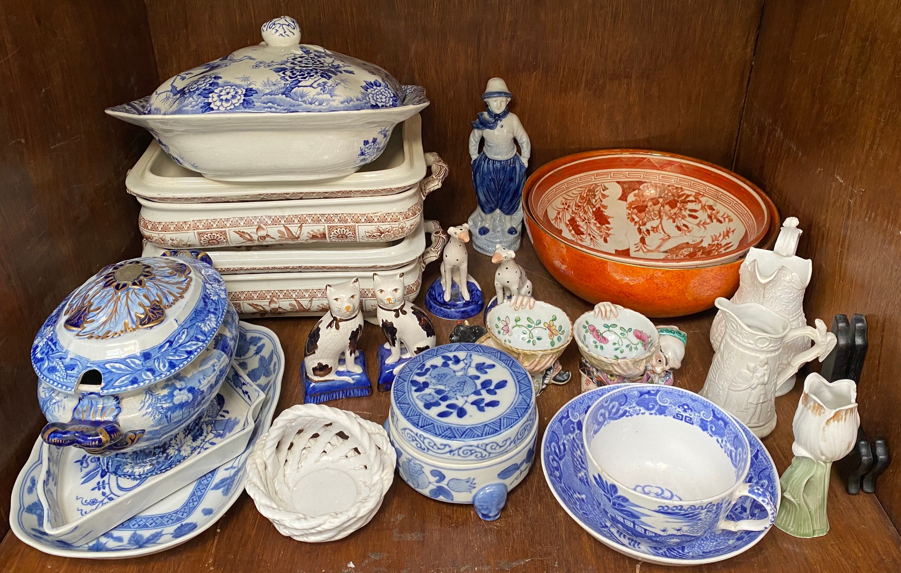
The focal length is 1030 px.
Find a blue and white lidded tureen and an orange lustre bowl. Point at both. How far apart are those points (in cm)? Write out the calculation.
Blue and white lidded tureen: pixel (276, 111), depth ≈ 92.6 cm
Orange lustre bowl: pixel (640, 276), depth ≈ 98.8 cm
Gap across the image ≈ 36.9 cm
Depth gap = 98.8 − 92.6 = 6.2 cm
Straight-line distance = √(gap across the image² + depth gap²) = √(36.9² + 6.2²) = 37.4 cm
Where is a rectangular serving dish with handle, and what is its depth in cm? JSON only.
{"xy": [289, 219], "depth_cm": 98.7}
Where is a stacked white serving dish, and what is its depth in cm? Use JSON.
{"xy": [298, 225], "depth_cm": 99.0}
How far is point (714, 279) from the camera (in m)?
0.986
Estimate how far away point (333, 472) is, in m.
0.881
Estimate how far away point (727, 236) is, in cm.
109.3
